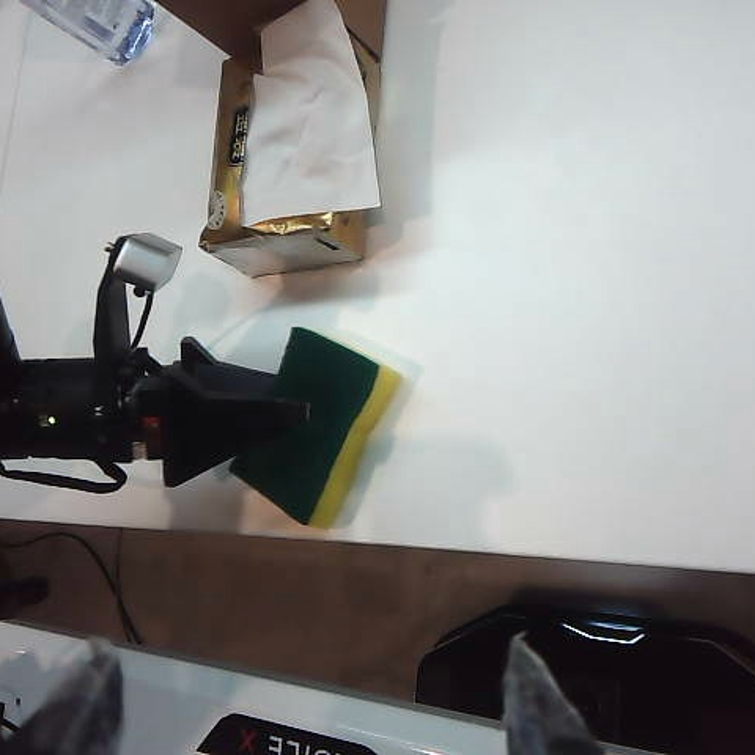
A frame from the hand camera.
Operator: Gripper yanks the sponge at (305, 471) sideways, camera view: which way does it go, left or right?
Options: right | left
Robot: right
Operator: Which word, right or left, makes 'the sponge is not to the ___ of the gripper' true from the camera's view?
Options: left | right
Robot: right
